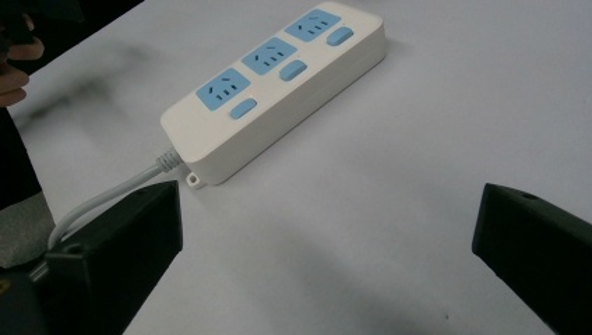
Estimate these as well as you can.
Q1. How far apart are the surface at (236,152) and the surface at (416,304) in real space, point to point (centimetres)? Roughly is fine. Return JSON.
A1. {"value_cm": 13}

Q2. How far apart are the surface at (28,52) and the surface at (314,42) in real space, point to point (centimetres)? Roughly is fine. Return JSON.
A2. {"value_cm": 32}

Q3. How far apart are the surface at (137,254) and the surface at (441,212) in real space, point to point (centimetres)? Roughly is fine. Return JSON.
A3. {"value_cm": 13}

